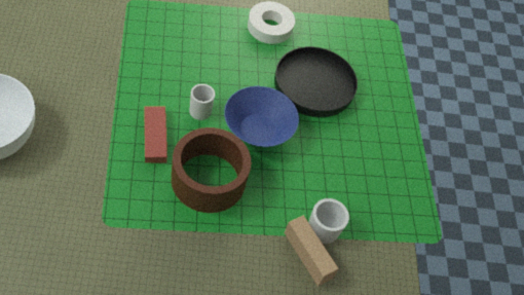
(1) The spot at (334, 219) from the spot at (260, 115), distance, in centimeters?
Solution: 17.9 centimetres
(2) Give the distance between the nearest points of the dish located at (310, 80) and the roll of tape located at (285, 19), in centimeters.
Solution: 3.1 centimetres
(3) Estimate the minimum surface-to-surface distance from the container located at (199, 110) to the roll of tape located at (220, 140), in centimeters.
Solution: 4.6 centimetres
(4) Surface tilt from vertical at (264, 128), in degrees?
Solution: 90 degrees
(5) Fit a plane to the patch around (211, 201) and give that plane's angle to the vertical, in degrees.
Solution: 0 degrees
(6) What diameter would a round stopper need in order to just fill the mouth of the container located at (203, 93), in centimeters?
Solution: 2.7 centimetres
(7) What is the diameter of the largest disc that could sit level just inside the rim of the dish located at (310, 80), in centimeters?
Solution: 11.5 centimetres
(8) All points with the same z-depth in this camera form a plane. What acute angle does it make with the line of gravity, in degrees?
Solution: 55 degrees
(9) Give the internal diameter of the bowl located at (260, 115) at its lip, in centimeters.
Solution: 9.6 centimetres
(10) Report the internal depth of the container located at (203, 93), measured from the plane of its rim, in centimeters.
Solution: 3.2 centimetres
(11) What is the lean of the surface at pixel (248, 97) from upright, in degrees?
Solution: 39 degrees
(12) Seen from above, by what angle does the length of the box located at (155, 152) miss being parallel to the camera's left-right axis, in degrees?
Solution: 84 degrees
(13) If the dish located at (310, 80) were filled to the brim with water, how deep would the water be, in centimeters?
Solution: 1.3 centimetres
